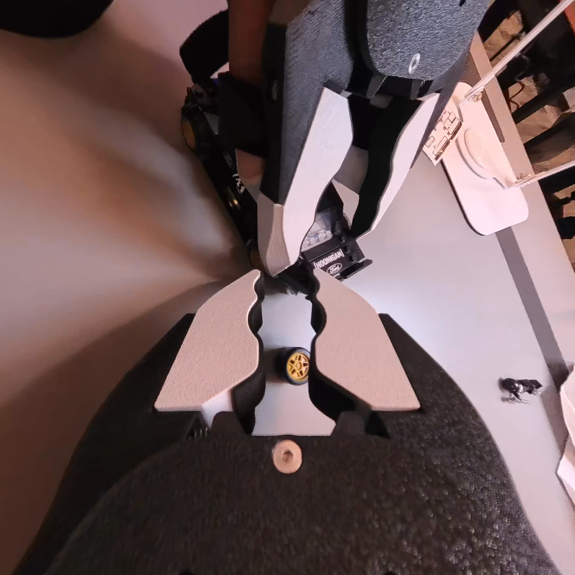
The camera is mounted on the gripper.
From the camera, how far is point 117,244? Somewhere near 14.0 cm.
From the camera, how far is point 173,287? Somewhere near 14.8 cm.
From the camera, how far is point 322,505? Somewhere near 4.3 cm.
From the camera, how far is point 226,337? Somewhere near 8.4 cm.
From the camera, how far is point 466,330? Somewhere near 25.2 cm.
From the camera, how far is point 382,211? Somewhere near 15.9 cm.
